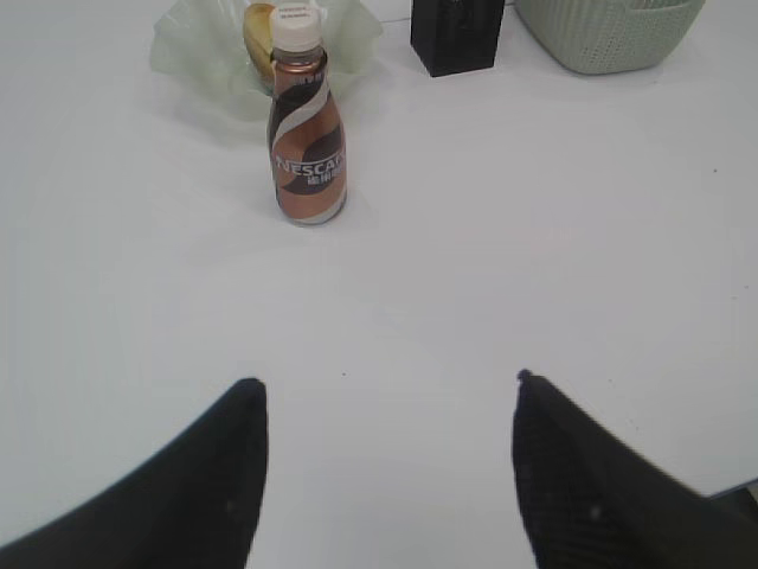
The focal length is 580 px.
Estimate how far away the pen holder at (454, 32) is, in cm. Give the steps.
Physical span ≈ 9.3 cm
Edges: (411, 38), (498, 38)
Span in pixels = 498 − 411 = 87 px
Distance from the camera = focal length × physical span / span in pixels = 580 × 9.3 / 87 = 62.0 cm
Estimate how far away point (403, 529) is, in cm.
33.3
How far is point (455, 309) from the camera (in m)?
0.428
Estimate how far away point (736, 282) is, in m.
0.450
